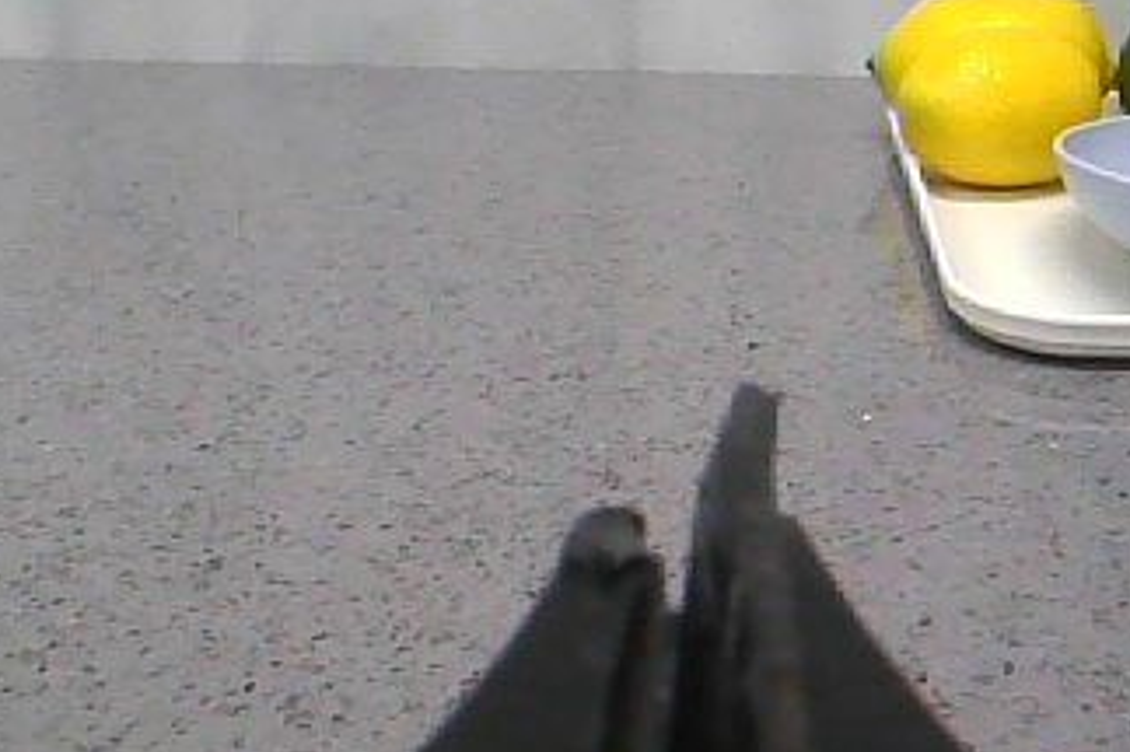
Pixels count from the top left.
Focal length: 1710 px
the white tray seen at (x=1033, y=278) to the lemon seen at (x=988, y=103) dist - 8.5 centimeters.
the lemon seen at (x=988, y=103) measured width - 6.9 centimeters.
